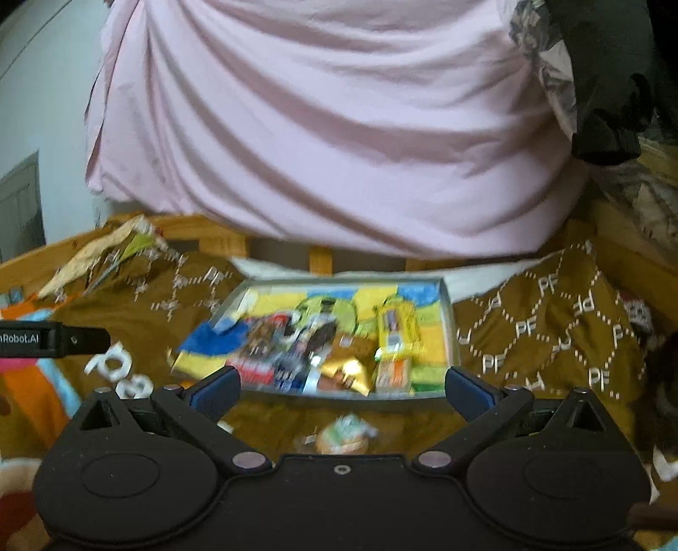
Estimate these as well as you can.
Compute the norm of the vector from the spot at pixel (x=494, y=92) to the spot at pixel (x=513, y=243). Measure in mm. 304
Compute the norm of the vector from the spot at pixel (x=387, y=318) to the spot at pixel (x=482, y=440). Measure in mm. 335
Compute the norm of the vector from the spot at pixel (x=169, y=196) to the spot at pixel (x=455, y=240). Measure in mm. 652
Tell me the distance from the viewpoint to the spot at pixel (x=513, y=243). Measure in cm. 50.7
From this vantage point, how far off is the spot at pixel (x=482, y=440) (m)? 0.062
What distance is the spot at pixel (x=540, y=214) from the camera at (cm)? 49.8
